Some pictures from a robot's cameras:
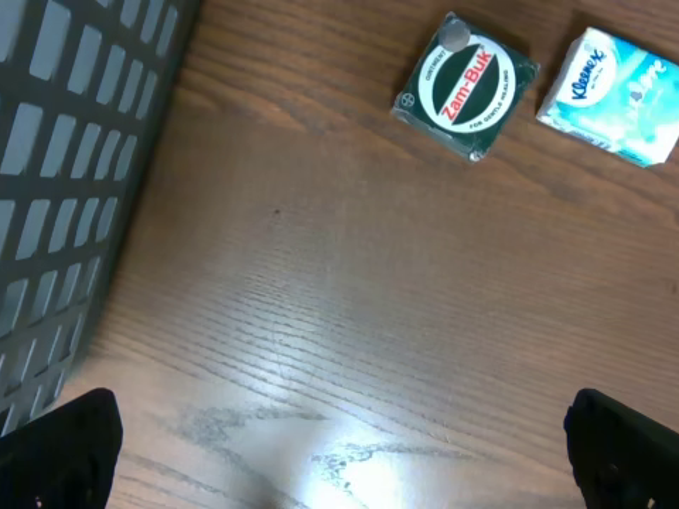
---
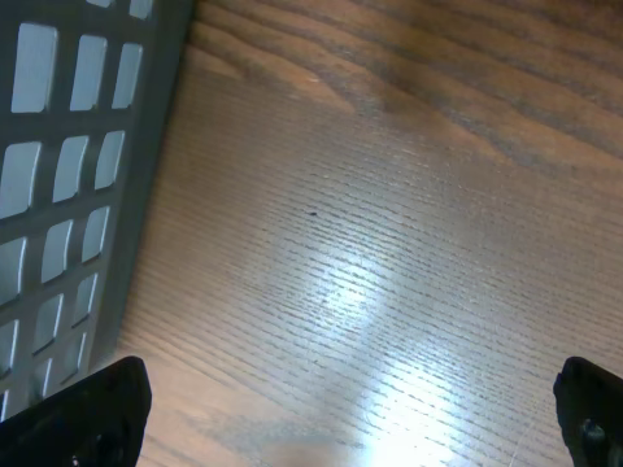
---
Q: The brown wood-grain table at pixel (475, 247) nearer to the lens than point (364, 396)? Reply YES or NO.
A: YES.
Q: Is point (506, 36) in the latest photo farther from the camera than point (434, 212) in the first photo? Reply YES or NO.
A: NO.
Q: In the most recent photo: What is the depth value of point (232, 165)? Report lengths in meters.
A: 0.228
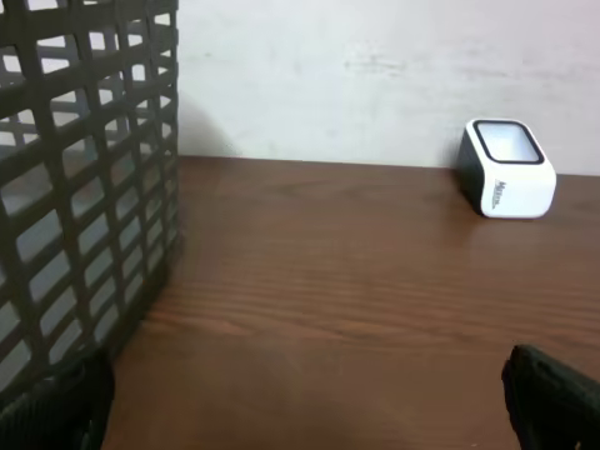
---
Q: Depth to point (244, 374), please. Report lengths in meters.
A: 0.293
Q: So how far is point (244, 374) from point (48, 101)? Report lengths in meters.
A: 0.212
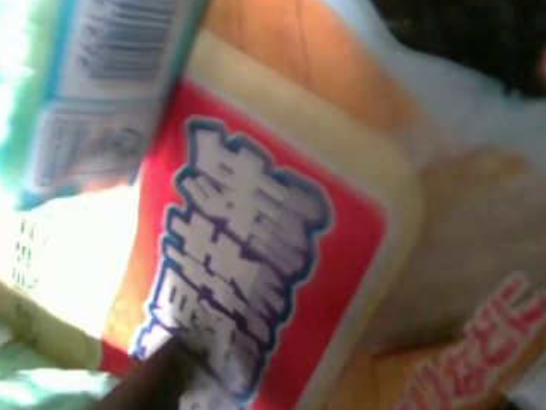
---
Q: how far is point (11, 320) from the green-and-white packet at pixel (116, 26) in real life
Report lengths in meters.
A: 0.083
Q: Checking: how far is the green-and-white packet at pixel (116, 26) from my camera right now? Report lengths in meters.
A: 0.052
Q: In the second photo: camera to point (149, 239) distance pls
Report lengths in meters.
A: 0.257
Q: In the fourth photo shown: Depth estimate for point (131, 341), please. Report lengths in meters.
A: 0.093
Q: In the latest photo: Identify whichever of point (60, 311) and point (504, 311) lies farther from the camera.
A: point (60, 311)
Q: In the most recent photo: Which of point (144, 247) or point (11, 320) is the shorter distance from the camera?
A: point (144, 247)
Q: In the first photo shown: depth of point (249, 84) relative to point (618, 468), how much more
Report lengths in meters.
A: 0.221
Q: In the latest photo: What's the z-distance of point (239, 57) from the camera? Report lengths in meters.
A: 0.061
